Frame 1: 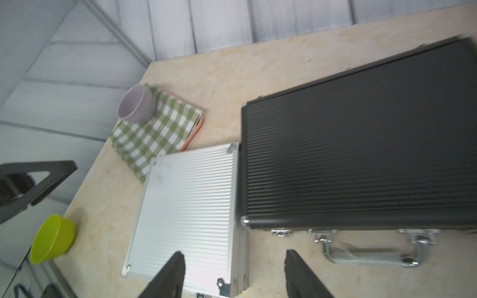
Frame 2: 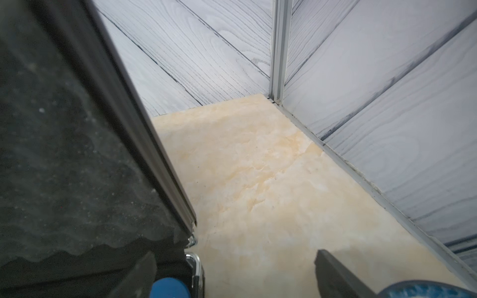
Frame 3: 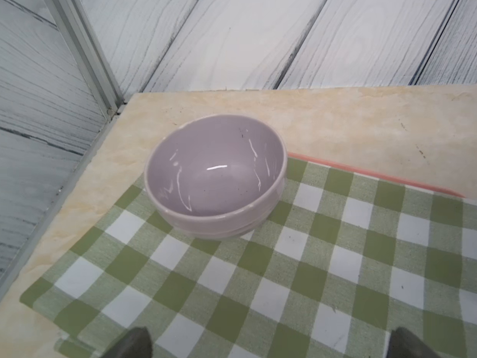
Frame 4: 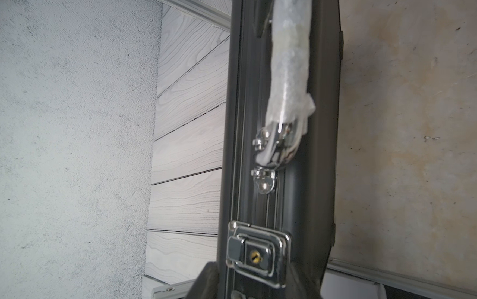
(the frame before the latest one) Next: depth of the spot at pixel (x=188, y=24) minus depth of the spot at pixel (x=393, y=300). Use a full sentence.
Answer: How much farther the spot at pixel (x=188, y=24) is than the spot at pixel (x=393, y=300) from the camera: 19.8 centimeters.
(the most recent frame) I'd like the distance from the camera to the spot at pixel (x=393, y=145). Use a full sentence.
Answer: The distance from the camera to the spot at pixel (x=393, y=145) is 19.8 centimeters.
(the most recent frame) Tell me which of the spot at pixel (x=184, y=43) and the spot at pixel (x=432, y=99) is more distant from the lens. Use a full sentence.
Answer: Of the two, the spot at pixel (x=184, y=43) and the spot at pixel (x=432, y=99), the farther is the spot at pixel (x=184, y=43).
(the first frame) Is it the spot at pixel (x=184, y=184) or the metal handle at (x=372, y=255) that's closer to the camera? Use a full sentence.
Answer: From the camera's viewpoint, the closer of the spot at pixel (x=184, y=184) and the metal handle at (x=372, y=255) is the metal handle at (x=372, y=255).
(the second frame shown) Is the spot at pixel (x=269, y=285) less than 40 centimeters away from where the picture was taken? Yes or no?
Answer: Yes
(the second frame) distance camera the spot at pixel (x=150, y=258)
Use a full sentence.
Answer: The camera is separated from the spot at pixel (x=150, y=258) by 8.6 centimeters.
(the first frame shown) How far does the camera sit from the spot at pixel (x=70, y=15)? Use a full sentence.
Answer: The distance from the camera to the spot at pixel (x=70, y=15) is 52.0 centimeters.
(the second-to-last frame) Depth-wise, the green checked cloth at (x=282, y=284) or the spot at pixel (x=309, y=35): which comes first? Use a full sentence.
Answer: When the green checked cloth at (x=282, y=284) and the spot at pixel (x=309, y=35) are compared by distance to the camera, the closer is the green checked cloth at (x=282, y=284).
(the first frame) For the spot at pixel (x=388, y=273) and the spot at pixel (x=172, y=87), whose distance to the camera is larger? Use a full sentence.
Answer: From the camera's viewpoint, the farther of the spot at pixel (x=388, y=273) and the spot at pixel (x=172, y=87) is the spot at pixel (x=172, y=87).
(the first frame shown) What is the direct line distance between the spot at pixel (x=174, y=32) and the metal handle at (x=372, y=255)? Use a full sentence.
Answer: The spot at pixel (x=174, y=32) and the metal handle at (x=372, y=255) are 70.1 centimeters apart.
